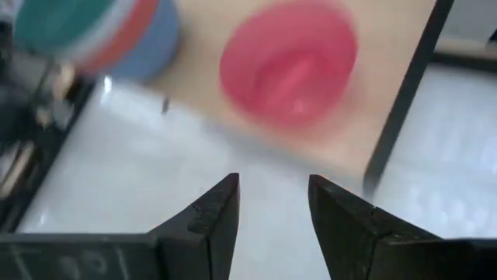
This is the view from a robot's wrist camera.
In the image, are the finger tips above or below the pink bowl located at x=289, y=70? Below
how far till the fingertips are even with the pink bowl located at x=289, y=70 6.0 inches
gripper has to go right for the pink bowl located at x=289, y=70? Yes
